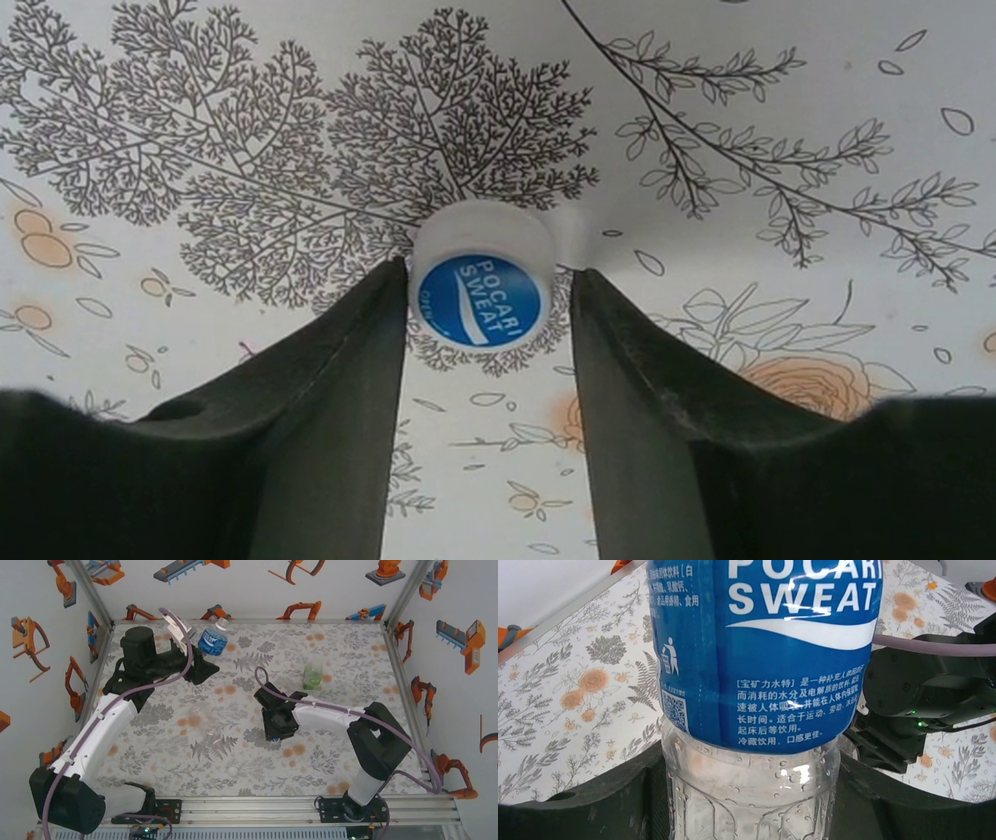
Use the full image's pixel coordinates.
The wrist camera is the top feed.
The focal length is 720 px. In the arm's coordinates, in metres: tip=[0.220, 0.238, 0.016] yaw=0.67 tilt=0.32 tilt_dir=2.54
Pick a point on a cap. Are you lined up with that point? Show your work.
Cap: at (479, 297)
Spot straight below the gripper: (487, 279)
Gap right in the image ≈ 0.000 m
Gap up in the image ≈ 0.006 m (measured parallel to the ground, though from here the point appears below the landing spot)
Image right, in the arm's axes = (cos(yaw), sin(yaw)) = (cos(0.67), sin(0.67)) = (0.784, 0.621)
Image up, in the arm's axes = (-sin(yaw), cos(yaw)) = (-0.621, 0.784)
Move = gap right × image right + gap up × image up = 0.000 × (0.784, 0.621) + 0.006 × (-0.621, 0.784) = (-0.004, 0.005) m
Target = tip + move = (0.220, 0.238) + (-0.004, 0.005) = (0.216, 0.243) m
Distance to move = √((-0.004)² + 0.005²) = 0.006 m
Lined up (within 0.02 m)? 0.006 < 0.02, so yes
